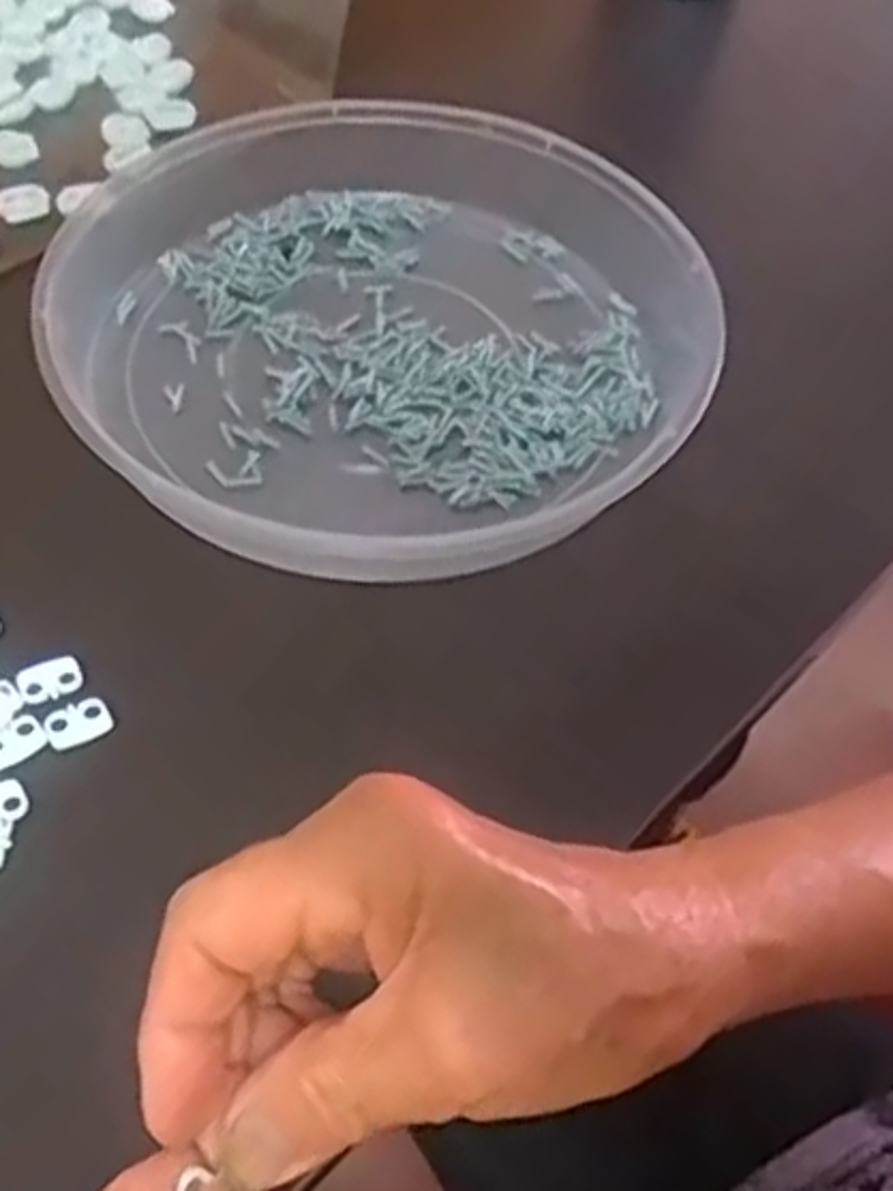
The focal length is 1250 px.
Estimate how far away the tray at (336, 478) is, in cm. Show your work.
Endpoints: (30, 337), (726, 337)
Actual span: about 25.3 cm
Span in the image = 726 - 30 = 696 px
Depth = focal length * actual span / span in the image = 1250 * 25.3 / 696 = 45.4 cm
